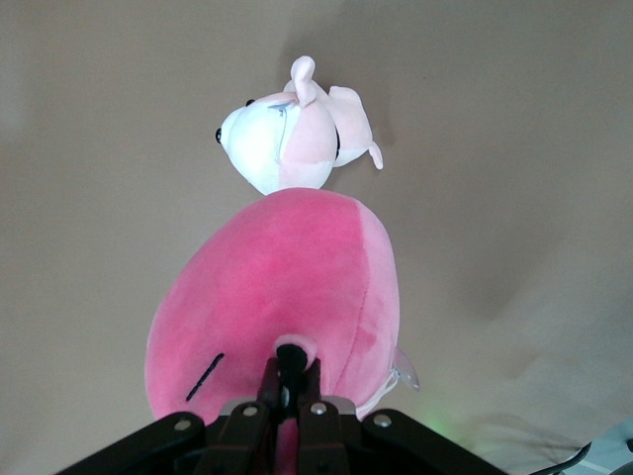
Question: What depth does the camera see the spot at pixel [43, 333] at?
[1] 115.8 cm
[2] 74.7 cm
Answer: [2] 74.7 cm

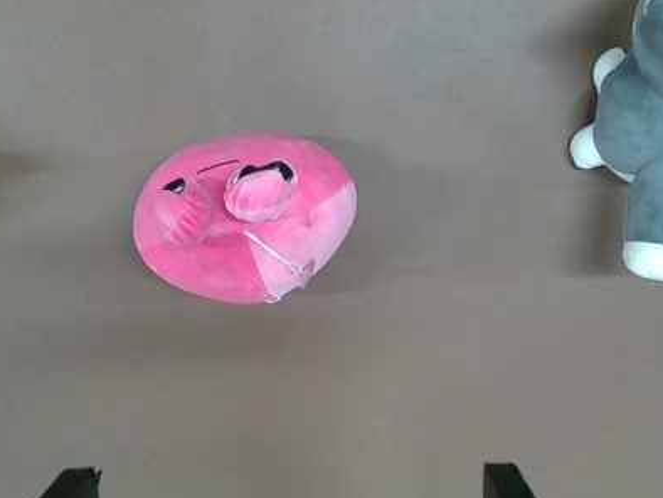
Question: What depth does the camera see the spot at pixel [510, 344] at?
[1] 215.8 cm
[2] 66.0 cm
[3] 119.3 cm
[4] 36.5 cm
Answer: [2] 66.0 cm

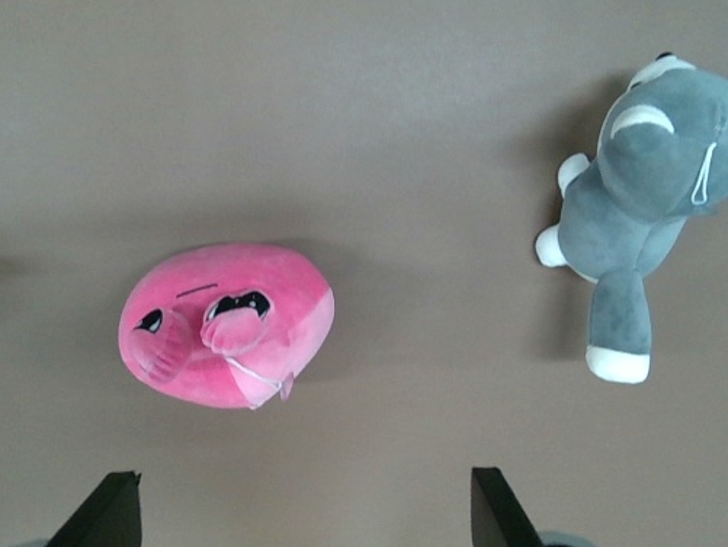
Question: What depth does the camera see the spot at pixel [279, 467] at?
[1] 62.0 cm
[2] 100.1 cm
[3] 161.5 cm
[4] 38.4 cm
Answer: [1] 62.0 cm

